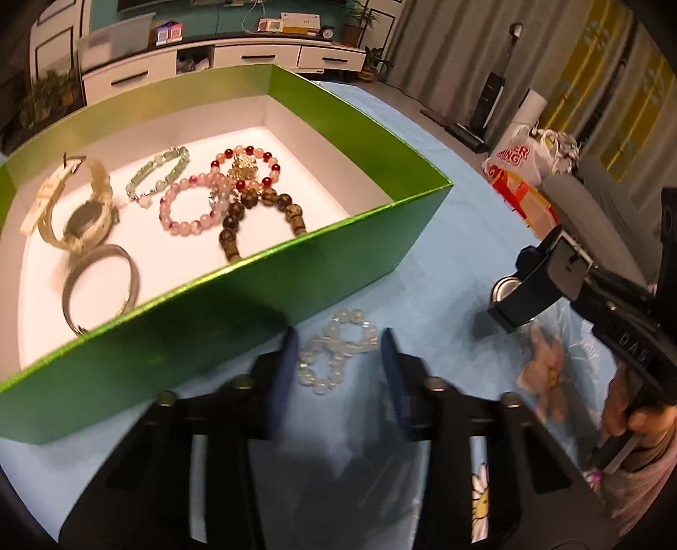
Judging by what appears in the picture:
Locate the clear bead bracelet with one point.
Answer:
[337, 351]

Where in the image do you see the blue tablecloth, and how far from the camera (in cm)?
(444, 237), 20.4 cm

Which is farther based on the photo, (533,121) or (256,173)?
(533,121)

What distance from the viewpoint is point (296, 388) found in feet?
0.37

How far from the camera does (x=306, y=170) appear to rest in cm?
20.3

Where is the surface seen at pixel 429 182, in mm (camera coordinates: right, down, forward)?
(45, -43, 119)

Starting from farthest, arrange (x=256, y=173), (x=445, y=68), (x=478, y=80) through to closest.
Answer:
(x=445, y=68), (x=478, y=80), (x=256, y=173)

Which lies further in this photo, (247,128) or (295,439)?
(247,128)

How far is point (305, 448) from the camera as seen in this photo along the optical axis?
97 millimetres

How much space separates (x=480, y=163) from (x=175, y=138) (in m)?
1.79

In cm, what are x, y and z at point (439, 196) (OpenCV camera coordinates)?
(4.7, -3.3, 11.0)

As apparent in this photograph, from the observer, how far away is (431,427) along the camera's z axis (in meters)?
0.06

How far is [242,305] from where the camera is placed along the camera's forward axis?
0.08 metres

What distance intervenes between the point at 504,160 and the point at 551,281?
41.70 inches

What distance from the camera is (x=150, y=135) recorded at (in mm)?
159

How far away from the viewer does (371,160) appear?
0.15 m

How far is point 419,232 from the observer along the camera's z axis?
13.1 cm

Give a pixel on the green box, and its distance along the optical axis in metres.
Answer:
(254, 292), 0.074 metres

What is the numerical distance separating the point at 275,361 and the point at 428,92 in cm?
253.8

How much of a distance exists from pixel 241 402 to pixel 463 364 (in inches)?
5.19
